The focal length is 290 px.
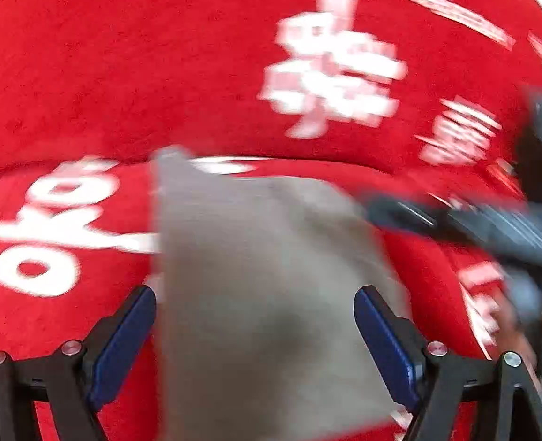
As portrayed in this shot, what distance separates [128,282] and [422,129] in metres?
0.50

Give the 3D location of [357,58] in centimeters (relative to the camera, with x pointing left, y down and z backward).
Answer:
(-12.0, -21.5, -33.3)

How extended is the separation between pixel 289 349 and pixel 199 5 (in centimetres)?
35.5

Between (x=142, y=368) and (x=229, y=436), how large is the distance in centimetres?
8.5

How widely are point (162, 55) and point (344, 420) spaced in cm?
39.9

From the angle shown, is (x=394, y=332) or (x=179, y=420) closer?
(x=394, y=332)

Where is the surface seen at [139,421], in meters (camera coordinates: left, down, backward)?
(0.095, 0.151, -0.161)

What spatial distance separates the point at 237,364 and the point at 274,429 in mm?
60

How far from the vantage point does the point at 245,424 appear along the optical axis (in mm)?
175

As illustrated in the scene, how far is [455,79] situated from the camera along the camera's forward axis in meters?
0.40

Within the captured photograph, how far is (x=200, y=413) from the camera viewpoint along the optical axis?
0.571ft

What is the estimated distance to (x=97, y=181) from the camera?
13.23 inches

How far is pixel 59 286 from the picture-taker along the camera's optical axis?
8.70 inches

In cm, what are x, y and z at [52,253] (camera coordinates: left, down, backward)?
(23.3, 3.8, -24.4)

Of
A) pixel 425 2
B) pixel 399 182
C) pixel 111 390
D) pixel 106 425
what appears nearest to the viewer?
pixel 111 390

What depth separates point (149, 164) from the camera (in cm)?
37.6

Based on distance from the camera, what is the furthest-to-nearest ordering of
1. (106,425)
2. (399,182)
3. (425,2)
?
(399,182), (425,2), (106,425)

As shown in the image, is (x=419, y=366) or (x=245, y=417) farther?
(x=245, y=417)

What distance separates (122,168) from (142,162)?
1.23 inches

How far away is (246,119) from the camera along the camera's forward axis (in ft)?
1.14

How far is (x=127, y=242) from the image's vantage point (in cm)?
27.3

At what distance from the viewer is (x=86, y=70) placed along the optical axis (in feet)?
0.82

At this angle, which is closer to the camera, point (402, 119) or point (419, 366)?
point (419, 366)
